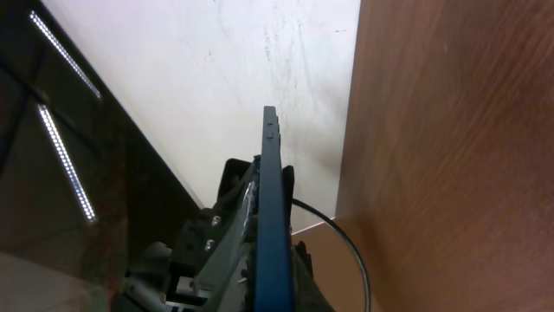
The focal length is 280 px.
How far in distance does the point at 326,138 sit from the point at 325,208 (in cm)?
37.2

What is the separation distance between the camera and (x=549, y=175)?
22.6cm

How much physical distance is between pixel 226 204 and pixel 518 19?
258 millimetres

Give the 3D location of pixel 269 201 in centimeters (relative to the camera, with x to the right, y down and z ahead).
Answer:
(-0.2, 1.8, 10.6)

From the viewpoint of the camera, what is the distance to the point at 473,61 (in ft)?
0.850

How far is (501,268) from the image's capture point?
307mm

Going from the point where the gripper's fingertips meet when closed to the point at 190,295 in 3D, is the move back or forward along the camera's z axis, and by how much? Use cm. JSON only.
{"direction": "forward", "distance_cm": 9.0}

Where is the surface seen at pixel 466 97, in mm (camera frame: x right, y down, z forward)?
(193, -58, 281)

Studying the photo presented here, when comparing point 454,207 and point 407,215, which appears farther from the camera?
point 407,215

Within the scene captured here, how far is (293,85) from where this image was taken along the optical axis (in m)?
0.482

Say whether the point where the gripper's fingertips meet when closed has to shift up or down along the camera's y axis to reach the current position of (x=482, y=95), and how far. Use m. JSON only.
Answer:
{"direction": "up", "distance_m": 0.090}

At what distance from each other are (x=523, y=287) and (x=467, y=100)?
7.94 inches

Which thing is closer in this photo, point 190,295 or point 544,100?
point 190,295

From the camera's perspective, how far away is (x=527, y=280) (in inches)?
11.03

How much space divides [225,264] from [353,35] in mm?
409

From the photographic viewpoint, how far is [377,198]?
578 mm

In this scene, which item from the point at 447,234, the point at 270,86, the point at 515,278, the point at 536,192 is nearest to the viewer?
the point at 536,192

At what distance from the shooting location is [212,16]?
14.01 inches

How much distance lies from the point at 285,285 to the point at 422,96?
338 mm

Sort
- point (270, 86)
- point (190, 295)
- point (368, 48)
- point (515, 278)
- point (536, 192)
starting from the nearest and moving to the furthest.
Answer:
point (190, 295) → point (536, 192) → point (515, 278) → point (368, 48) → point (270, 86)

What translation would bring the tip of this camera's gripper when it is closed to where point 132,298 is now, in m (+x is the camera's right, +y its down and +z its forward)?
(-0.124, 0.091, 0.148)

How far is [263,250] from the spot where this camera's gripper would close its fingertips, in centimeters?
1.1

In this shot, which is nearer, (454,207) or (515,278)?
(515,278)

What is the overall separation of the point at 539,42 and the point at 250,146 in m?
0.442

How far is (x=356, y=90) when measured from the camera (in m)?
0.514

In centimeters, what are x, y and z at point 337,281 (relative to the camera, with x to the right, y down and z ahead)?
(19.7, 39.7, 88.1)

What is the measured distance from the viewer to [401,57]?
0.360 m
